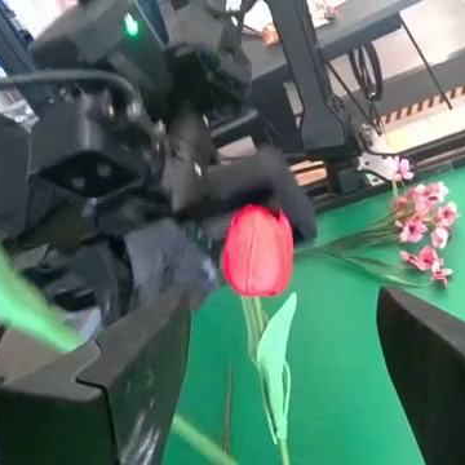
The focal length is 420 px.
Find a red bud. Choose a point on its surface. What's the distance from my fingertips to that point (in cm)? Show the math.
Where the fingertips would meet: at (288, 305), depth ≈ 10.9 cm
Red bud: at (257, 249), depth ≈ 19.7 cm
Ahead = object depth − fingertip depth = 19.7 − 10.9 = 8.8 cm
Right of the fingertips ≈ -0.6 cm
Down from the fingertips ≈ -1.1 cm
Straight-line distance = √(ahead² + right² + down²) = √(8.8² + (-0.6)² + (-1.1)²) = 8.9 cm
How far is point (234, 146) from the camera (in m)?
0.999
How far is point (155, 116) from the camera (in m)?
0.283
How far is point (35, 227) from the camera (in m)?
1.724
